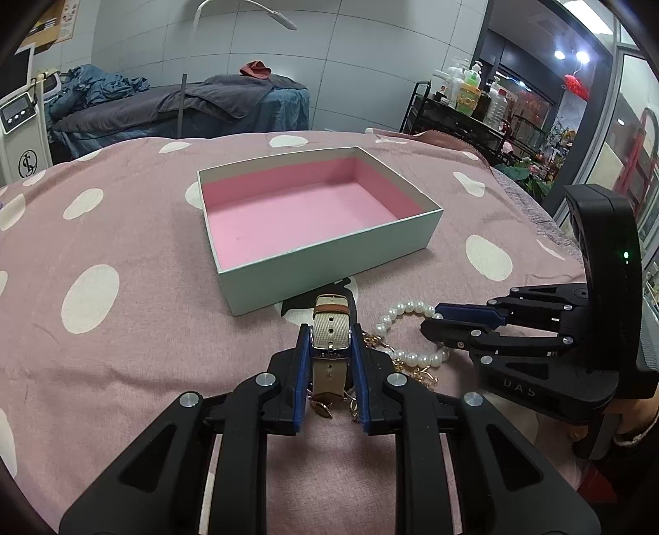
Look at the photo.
Judging from the image, how far is the open box @ (329,263) from the spotted bed cover @ (123,350)? No need to be exact. Answer: 6 in
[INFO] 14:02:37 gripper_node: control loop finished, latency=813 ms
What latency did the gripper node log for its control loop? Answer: 813 ms
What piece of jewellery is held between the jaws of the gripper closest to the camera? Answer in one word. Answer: Watch
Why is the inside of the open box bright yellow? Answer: The inside of the box is pink, not yellow.
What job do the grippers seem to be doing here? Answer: Putting jewellery into a box
Hey, which is nearer the camera, the open box @ (329,263) or pixel (368,419)? Answer: pixel (368,419)
